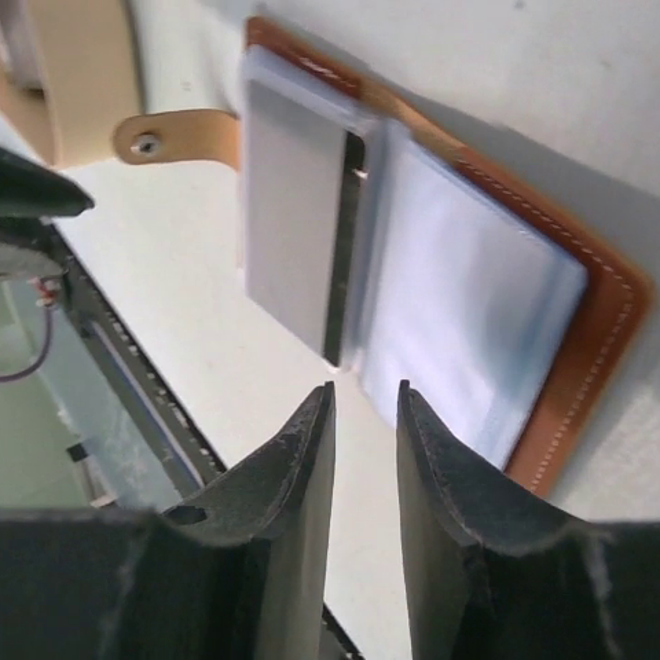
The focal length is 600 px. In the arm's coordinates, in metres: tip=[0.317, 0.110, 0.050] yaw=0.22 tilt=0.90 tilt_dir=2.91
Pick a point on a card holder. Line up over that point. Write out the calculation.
Card holder: at (432, 275)
Where the gripper would land: (440, 356)
Error right in the image ≈ -0.005 m
Error up in the image ≈ 0.024 m
Image right, in the arm's axes = (cos(yaw), sin(yaw)) = (cos(0.22), sin(0.22)) = (0.976, 0.218)
Image up, in the arm's axes = (-sin(yaw), cos(yaw)) = (-0.218, 0.976)
Move = error right × image right + error up × image up = -0.005 × (0.976, 0.218) + 0.024 × (-0.218, 0.976) = (-0.010, 0.022) m
Goal = tip + move = (0.317, 0.110) + (-0.010, 0.022) = (0.307, 0.132) m
Length of the move = √((-0.010)² + 0.022²) = 0.024 m
Lined up to begin with (within 0.02 m)? 0.024 ≥ 0.02, so no
